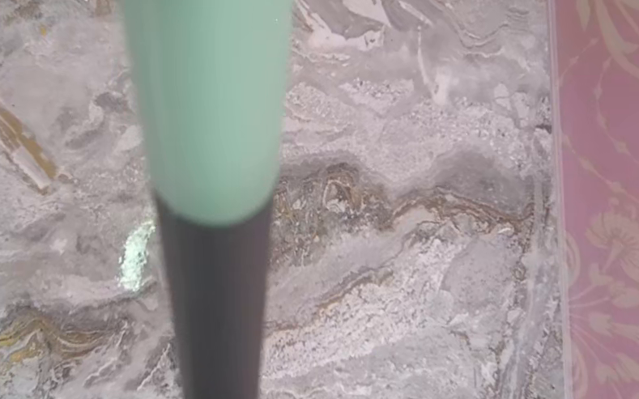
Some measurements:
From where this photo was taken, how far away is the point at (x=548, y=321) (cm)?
about 39.0 centimetres
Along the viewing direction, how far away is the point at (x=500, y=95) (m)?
about 0.354 metres
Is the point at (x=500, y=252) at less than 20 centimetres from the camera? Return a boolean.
false
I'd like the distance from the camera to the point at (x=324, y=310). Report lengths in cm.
about 29.9 centimetres
